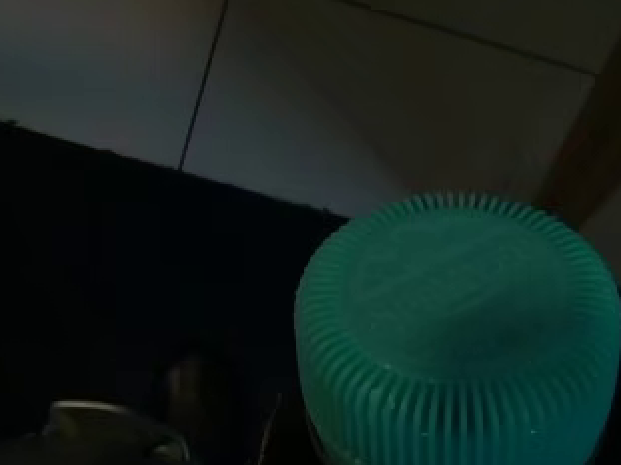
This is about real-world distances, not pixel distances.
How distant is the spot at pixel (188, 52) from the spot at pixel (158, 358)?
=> My estimate is 0.239 m.
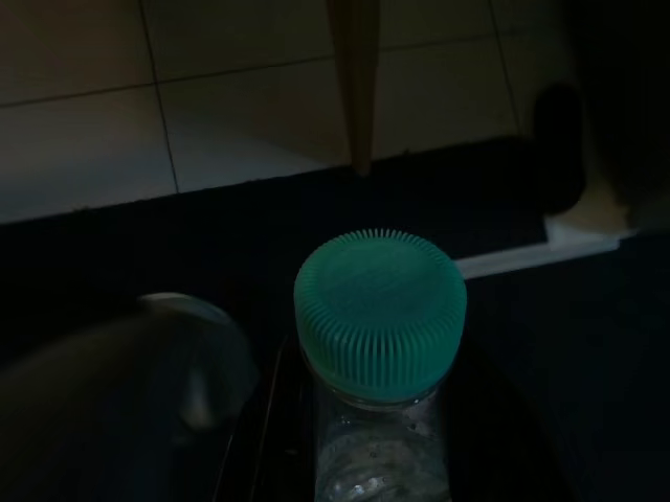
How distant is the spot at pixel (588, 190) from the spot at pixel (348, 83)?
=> My estimate is 0.444 m.
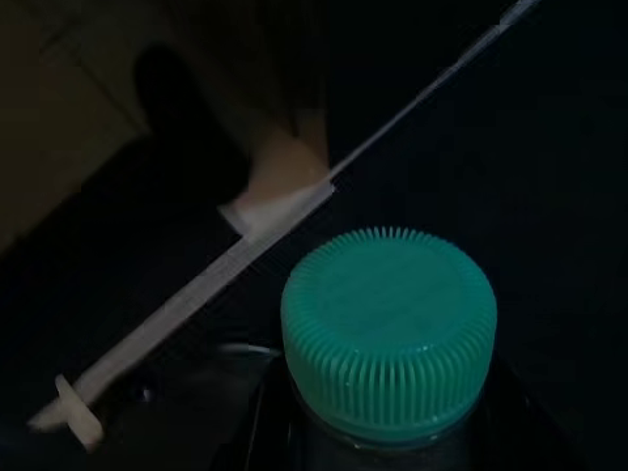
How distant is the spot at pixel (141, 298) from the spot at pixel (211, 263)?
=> My estimate is 0.086 m.
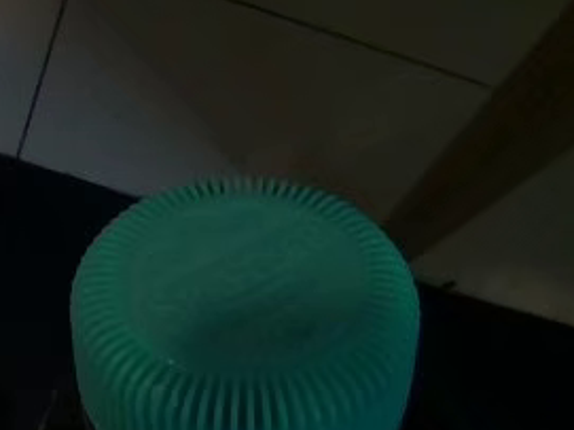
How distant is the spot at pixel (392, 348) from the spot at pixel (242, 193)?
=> My estimate is 0.017 m.
